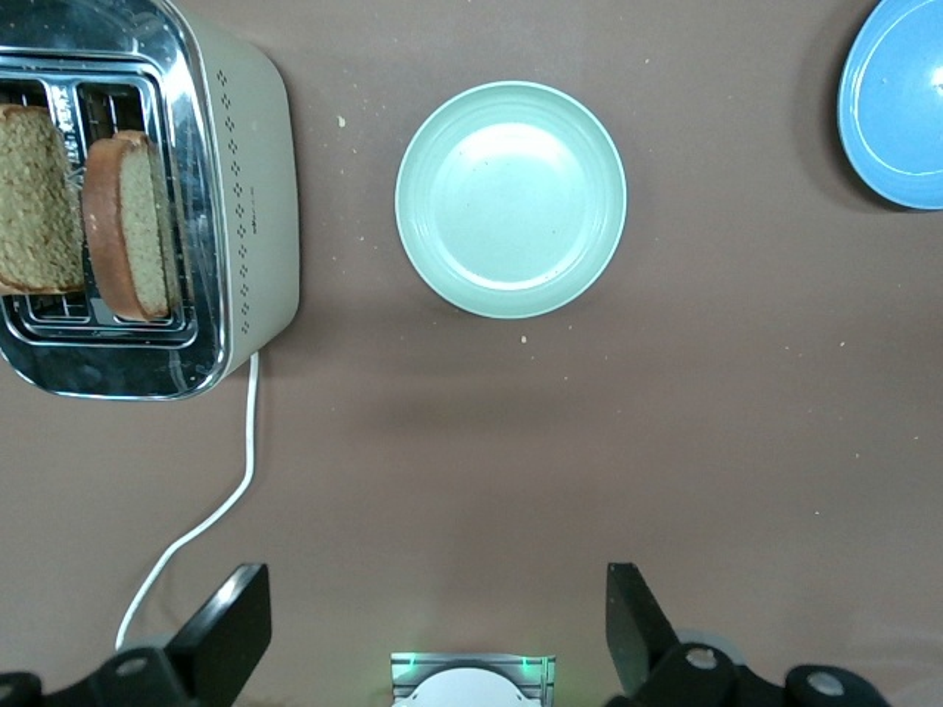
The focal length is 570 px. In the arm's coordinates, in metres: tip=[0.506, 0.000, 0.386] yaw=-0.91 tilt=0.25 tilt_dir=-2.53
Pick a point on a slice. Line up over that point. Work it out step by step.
Slice: at (40, 221)
Going straight down, the gripper lands at: (469, 288)
Offset right in the picture: about -0.250 m
Offset up in the picture: about 0.083 m
Picture right, in the arm's axes = (cos(yaw), sin(yaw)) = (cos(-0.91), sin(-0.91)) = (0.614, -0.790)
Picture up, in the arm's axes = (-sin(yaw), cos(yaw)) = (0.790, 0.614)
Move = offset right * picture right + offset up * picture up = -0.250 * (0.614, -0.790) + 0.083 * (0.790, 0.614) = (-0.088, 0.248) m
Target = tip + move = (0.506, 0.000) + (-0.088, 0.248) = (0.418, 0.248) m
Length of the move = sqrt((-0.088)^2 + 0.248^2) = 0.263 m
Already lined up (within 0.02 m)? 0.263 >= 0.02, so no
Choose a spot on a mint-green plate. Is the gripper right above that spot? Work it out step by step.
Mint-green plate: at (512, 195)
Going straight down, the gripper lands at: (469, 288)
Offset right in the picture: about 0.039 m
Offset up in the picture: about 0.081 m
Picture right, in the arm's axes = (cos(yaw), sin(yaw)) = (cos(-0.91), sin(-0.91)) = (0.614, -0.790)
Picture up, in the arm's axes = (-sin(yaw), cos(yaw)) = (0.790, 0.614)
Move = offset right * picture right + offset up * picture up = 0.039 * (0.614, -0.790) + 0.081 * (0.790, 0.614) = (0.088, 0.019) m
Target = tip + move = (0.506, 0.000) + (0.088, 0.019) = (0.594, 0.019) m
Length of the move = sqrt(0.088^2 + 0.019^2) = 0.090 m
Lined up (within 0.02 m)? 0.090 >= 0.02, so no
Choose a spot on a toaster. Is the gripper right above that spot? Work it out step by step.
Toaster: at (112, 65)
Going straight down, the gripper lands at: (469, 288)
Offset right in the picture: about -0.190 m
Offset up in the picture: about 0.166 m
Picture right, in the arm's axes = (cos(yaw), sin(yaw)) = (cos(-0.91), sin(-0.91)) = (0.614, -0.790)
Picture up, in the arm's axes = (-sin(yaw), cos(yaw)) = (0.790, 0.614)
Move = offset right * picture right + offset up * picture up = -0.190 * (0.614, -0.790) + 0.166 * (0.790, 0.614) = (0.014, 0.252) m
Target = tip + move = (0.506, 0.000) + (0.014, 0.252) = (0.520, 0.252) m
Length of the move = sqrt(0.014^2 + 0.252^2) = 0.252 m
Lined up (within 0.02 m)? 0.252 >= 0.02, so no
